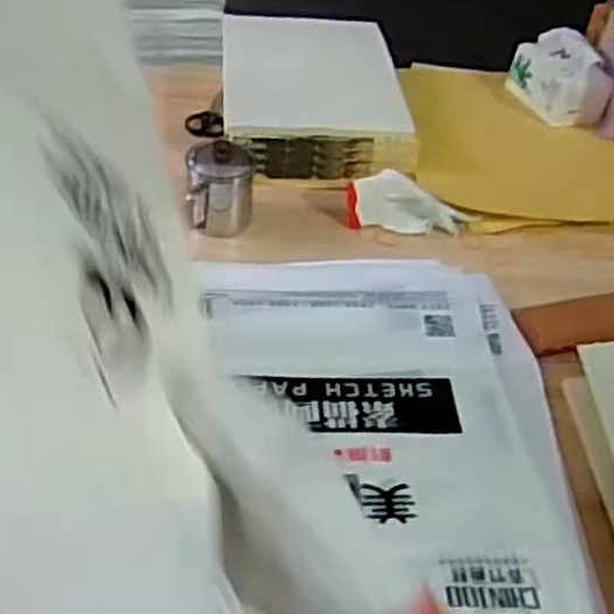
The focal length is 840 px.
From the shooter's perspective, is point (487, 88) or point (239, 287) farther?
point (487, 88)

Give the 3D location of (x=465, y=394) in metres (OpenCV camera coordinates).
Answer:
(0.164, 0.093, 0.888)

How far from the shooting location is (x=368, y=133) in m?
1.165

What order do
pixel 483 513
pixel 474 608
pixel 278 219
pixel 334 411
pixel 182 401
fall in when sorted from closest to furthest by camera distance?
pixel 182 401
pixel 474 608
pixel 483 513
pixel 334 411
pixel 278 219

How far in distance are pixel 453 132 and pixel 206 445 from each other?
3.961 feet

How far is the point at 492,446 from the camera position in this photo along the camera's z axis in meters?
0.836

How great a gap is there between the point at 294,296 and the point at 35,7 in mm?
614

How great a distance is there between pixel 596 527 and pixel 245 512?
565 millimetres

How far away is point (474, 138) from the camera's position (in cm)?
142.7

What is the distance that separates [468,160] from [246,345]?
2.172 ft

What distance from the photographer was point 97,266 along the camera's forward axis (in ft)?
0.961

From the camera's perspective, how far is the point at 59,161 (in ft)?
0.927

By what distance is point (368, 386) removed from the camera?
0.884 metres

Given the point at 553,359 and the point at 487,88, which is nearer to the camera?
the point at 553,359

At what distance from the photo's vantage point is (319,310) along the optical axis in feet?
3.155

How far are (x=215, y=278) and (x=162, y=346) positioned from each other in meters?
0.620

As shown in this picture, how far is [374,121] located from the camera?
116.5 cm

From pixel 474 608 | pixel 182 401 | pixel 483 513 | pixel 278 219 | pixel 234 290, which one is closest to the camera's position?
pixel 182 401

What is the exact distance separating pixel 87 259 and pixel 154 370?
52mm

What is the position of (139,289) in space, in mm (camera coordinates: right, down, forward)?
(-66, -7, 324)

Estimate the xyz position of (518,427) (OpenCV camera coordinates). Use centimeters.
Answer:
(21.3, 12.3, 86.3)

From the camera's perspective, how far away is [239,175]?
1.052 meters

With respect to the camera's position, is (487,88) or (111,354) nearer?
(111,354)
